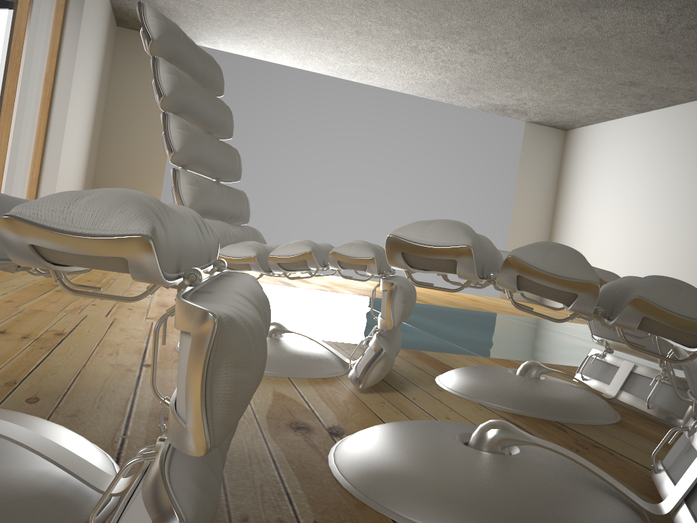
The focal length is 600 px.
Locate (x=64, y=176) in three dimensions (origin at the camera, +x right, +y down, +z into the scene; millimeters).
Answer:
(-2353, -558, 4996)

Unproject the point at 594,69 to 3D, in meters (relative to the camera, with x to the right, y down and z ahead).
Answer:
(2.39, -1.69, 5.87)

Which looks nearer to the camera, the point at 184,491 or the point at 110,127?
the point at 184,491

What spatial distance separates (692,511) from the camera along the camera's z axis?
0.90m

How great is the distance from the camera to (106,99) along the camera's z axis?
676cm

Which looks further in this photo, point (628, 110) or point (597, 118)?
point (597, 118)

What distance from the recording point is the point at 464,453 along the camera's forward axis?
99cm

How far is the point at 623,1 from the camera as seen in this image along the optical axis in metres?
4.40

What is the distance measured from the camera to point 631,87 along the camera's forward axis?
6241mm

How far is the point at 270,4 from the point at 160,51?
4055 millimetres

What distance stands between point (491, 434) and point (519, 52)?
17.5 feet

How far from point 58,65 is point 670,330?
5.00 meters

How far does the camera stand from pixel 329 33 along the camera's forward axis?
19.7 feet

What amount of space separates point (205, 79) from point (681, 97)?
19.4 ft

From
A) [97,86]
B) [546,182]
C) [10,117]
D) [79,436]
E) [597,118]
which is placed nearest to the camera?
[79,436]

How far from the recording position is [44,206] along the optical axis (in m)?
0.50

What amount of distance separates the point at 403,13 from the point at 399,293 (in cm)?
425

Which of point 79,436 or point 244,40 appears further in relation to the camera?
point 244,40

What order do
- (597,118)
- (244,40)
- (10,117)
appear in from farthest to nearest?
(597,118)
(244,40)
(10,117)

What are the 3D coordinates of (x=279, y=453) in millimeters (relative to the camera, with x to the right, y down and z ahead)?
(-120, 364, 1044)

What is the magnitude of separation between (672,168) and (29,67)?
6172 mm

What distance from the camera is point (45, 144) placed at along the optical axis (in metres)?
4.70

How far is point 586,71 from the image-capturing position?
596cm
